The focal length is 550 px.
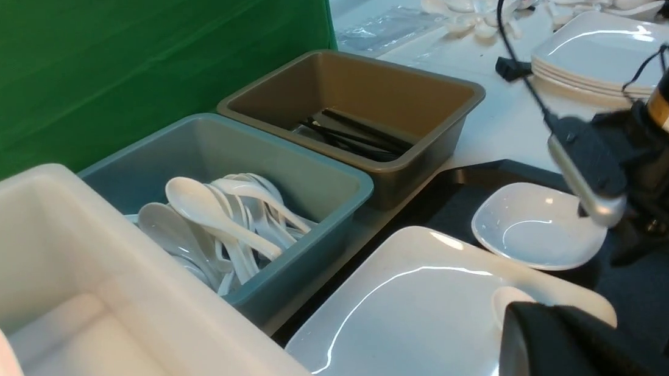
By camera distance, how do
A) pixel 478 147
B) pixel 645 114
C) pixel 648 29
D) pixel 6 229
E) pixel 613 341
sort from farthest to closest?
pixel 648 29 → pixel 478 147 → pixel 6 229 → pixel 645 114 → pixel 613 341

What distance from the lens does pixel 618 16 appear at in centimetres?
102.1

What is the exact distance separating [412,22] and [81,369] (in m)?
0.950

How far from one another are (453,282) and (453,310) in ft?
0.121

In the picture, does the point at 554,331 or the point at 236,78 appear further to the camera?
the point at 236,78

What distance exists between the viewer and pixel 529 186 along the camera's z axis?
0.634 metres

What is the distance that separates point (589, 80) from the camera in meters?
0.832

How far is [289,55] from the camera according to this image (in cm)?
87.2

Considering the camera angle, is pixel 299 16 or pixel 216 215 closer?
pixel 216 215

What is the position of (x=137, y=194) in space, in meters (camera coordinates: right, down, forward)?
(-0.244, 0.008, 0.687)

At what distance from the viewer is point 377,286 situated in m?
0.556

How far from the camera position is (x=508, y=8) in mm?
1159

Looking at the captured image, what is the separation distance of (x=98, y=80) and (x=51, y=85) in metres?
0.053

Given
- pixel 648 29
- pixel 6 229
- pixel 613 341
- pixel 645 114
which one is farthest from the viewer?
pixel 648 29

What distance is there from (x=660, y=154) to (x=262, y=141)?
422mm

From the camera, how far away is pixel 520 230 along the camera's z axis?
1.988 ft

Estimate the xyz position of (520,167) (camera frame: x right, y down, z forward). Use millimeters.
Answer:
(227, -26, 673)

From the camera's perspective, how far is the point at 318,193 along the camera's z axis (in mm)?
638

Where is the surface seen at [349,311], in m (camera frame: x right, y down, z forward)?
(0.015, 0.120, 0.534)

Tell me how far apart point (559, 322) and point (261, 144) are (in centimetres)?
59.1

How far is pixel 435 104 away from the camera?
0.774 meters

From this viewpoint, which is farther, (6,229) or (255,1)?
(255,1)

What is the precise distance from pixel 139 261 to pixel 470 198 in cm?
40.6
